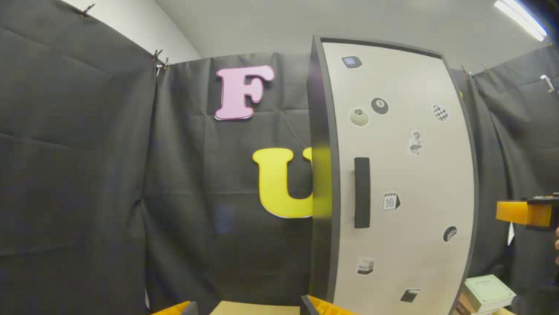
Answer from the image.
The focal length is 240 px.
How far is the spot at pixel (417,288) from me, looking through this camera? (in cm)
I'd estimate 45.8 cm.
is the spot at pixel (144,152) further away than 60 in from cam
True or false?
false
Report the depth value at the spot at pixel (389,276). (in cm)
That's 47.6 cm.
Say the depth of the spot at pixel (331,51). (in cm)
Depth: 58.8 cm.
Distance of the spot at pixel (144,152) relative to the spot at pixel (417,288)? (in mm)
Around 1260 mm, point to point.
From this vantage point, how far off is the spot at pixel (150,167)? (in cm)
100.2 cm or so.
